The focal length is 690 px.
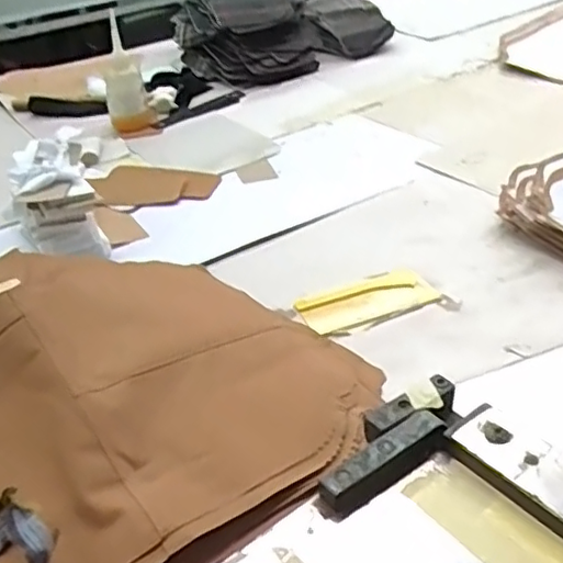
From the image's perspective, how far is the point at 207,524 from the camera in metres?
0.453

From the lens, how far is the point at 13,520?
1.426ft

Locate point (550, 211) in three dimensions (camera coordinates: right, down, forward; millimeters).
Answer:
(298, -78, 773)

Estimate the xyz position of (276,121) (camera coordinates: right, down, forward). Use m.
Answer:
(-0.009, -0.263, 1.135)

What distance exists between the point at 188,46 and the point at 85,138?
34.0 centimetres

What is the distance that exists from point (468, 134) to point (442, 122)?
0.062 m

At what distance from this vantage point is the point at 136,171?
999mm

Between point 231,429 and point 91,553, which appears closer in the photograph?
point 91,553

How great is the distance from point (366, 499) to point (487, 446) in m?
0.072

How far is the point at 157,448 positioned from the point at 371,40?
1.131 meters

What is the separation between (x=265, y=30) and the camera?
1291 millimetres

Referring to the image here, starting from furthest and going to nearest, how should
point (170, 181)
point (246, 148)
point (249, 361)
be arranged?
1. point (246, 148)
2. point (170, 181)
3. point (249, 361)

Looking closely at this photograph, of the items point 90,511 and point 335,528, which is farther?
point 90,511

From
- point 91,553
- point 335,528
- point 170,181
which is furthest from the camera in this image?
point 170,181

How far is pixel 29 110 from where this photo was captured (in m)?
1.255

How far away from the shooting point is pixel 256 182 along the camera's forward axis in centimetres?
97.2

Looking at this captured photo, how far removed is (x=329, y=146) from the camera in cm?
104.8

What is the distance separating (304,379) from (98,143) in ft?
2.251

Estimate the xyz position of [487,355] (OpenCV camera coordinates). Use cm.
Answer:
(19.7, 7.0, 66.4)

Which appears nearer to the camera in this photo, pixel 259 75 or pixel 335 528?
pixel 335 528

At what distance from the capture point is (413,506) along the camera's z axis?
1.177 ft

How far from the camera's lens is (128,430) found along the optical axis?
19.62 inches

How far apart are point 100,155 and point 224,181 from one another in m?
0.222
